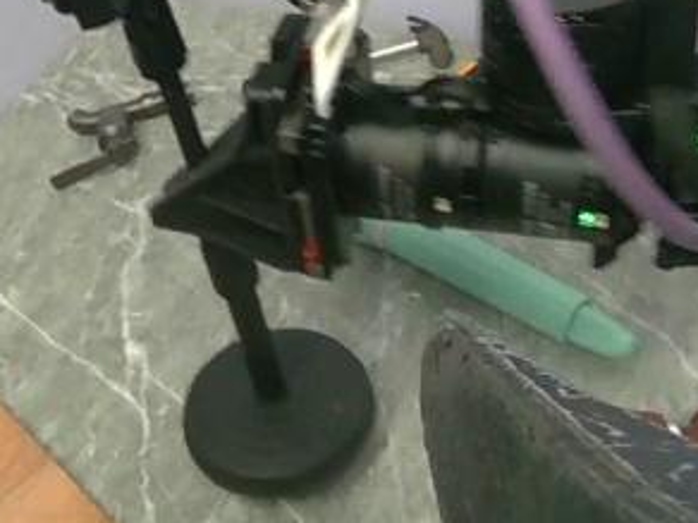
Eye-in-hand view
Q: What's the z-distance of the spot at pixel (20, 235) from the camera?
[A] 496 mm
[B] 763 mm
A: [B] 763 mm
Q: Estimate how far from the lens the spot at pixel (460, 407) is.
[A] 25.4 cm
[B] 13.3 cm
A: [B] 13.3 cm
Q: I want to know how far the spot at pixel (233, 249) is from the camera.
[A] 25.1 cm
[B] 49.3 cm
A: [B] 49.3 cm
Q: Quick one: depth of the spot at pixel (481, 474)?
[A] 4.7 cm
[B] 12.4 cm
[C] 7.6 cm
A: [B] 12.4 cm
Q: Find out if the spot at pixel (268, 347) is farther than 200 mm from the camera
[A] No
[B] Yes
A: [B] Yes
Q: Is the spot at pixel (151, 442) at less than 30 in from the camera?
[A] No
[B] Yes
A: [B] Yes
